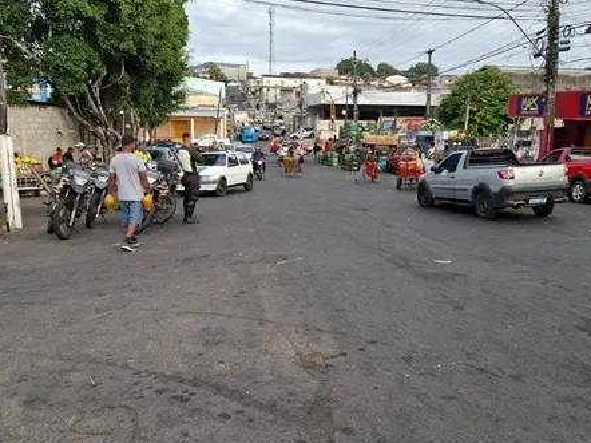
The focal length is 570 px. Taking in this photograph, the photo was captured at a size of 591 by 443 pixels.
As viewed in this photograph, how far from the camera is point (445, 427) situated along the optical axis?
3.60 meters

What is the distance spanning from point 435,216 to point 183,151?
6315mm

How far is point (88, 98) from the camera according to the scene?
73.6ft

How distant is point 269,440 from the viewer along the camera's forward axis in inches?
137

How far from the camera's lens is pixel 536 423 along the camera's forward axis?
143 inches

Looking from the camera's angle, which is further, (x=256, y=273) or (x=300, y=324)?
(x=256, y=273)

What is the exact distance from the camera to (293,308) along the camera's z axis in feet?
20.2

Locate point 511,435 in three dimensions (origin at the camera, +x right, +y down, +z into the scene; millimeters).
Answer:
(1349, 1337, 3490)

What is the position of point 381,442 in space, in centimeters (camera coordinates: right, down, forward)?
(53, 134, 345)

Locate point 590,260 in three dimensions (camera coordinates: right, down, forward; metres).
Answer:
(4.52, 0.59, 8.56)

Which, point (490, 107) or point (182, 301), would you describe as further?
point (490, 107)

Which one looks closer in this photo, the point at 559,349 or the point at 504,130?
the point at 559,349

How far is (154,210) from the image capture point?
12.1 meters

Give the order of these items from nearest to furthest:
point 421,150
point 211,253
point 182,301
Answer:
point 182,301 → point 211,253 → point 421,150

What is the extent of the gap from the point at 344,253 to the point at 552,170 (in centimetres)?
639

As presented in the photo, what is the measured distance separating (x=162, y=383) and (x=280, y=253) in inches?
196

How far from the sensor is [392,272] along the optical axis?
7878mm

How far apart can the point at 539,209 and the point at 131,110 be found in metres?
20.8

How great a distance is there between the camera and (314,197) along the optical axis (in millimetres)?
19439

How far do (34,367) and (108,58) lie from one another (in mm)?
18650

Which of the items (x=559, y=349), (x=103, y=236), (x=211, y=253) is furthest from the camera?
(x=103, y=236)

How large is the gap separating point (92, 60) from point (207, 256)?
13.0 m

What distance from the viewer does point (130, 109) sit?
1066 inches
